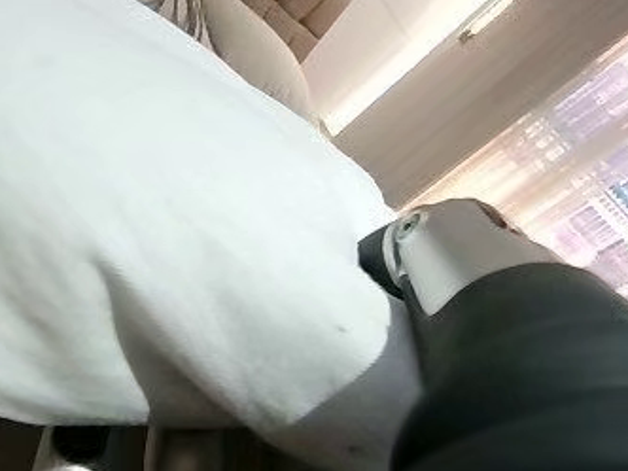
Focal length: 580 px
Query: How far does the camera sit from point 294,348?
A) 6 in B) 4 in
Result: B
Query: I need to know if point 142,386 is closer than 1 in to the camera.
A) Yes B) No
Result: B
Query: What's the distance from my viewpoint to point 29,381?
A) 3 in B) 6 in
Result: A
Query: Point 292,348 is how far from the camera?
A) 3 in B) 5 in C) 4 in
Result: C
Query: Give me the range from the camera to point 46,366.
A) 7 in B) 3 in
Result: B
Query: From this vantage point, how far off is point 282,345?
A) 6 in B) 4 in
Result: B
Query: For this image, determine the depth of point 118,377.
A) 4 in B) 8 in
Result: A
